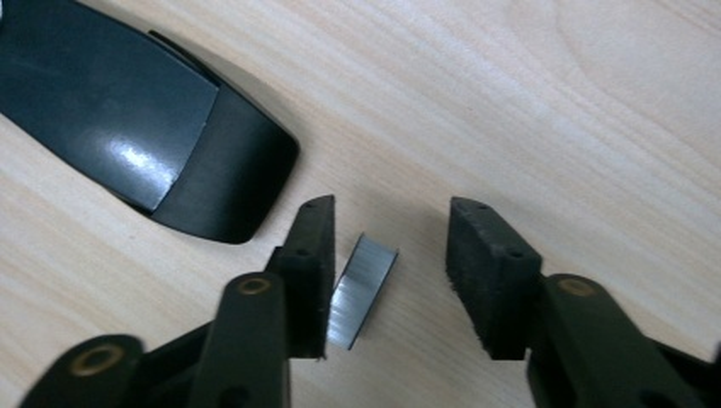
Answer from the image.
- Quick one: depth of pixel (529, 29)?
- ~112 millimetres
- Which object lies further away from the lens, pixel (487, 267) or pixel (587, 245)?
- Pixel (587, 245)
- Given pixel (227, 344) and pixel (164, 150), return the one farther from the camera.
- Pixel (164, 150)
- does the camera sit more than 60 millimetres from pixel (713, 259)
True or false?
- True
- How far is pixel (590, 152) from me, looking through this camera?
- ~112 millimetres
